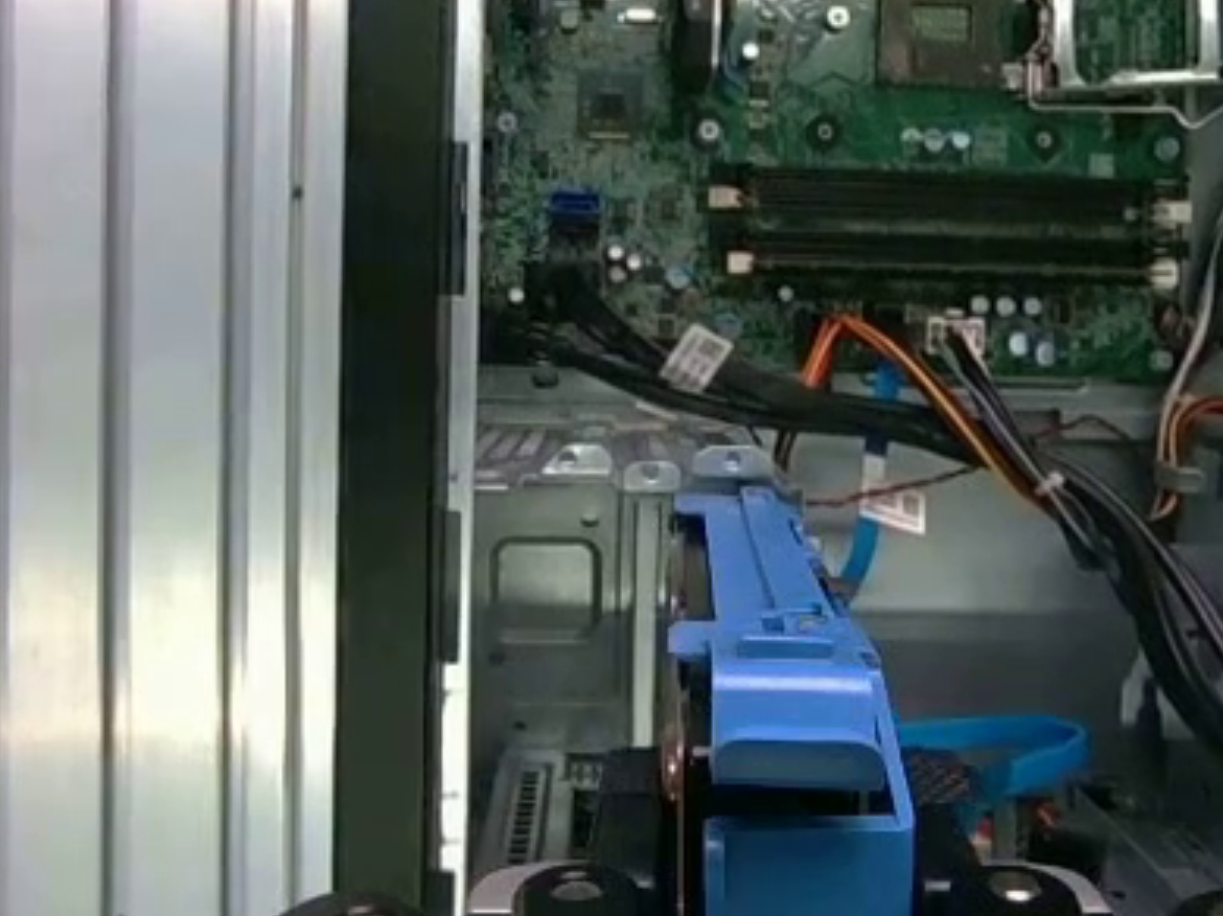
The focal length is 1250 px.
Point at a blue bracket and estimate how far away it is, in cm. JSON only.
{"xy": [813, 848], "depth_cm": 12.6}
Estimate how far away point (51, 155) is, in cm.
41.7
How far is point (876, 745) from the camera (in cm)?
12.8
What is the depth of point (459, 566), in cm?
26.0
